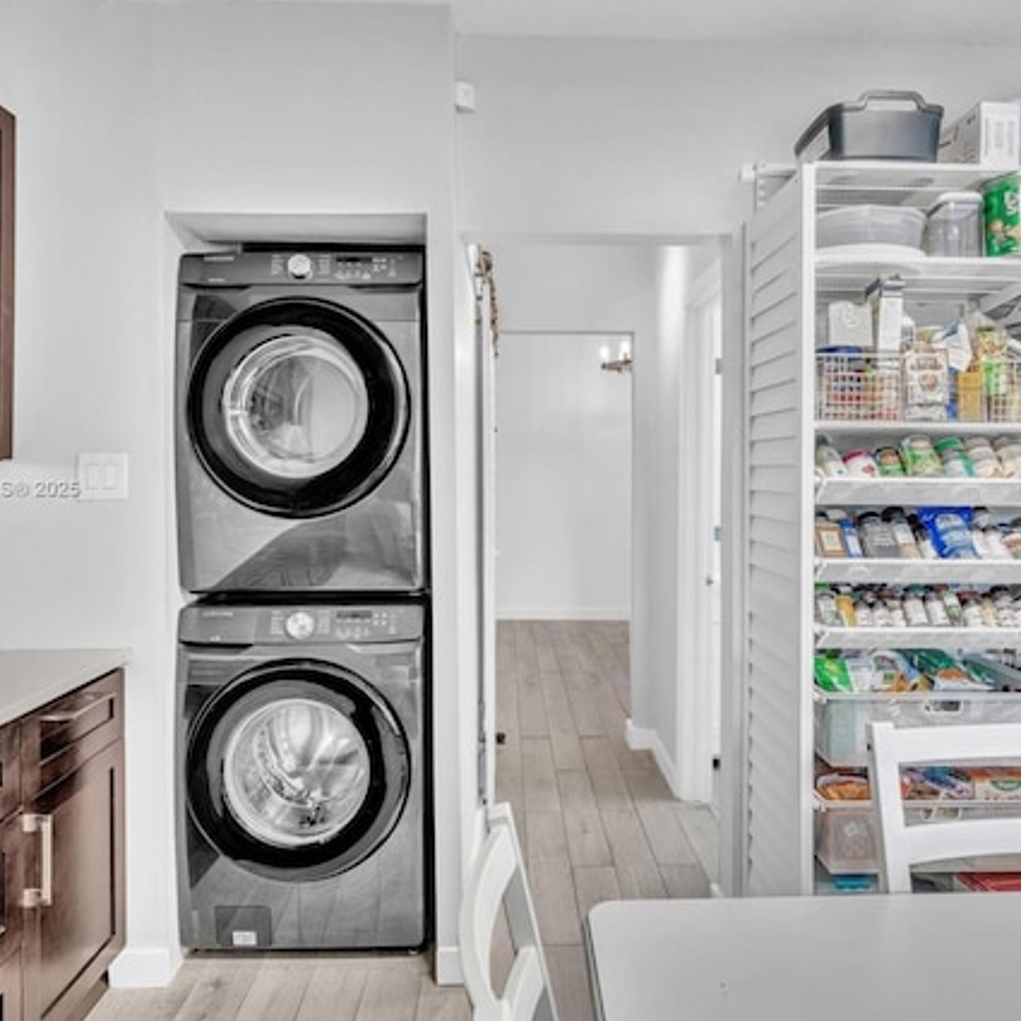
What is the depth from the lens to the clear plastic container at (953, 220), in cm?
242.0
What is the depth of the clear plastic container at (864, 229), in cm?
240.4
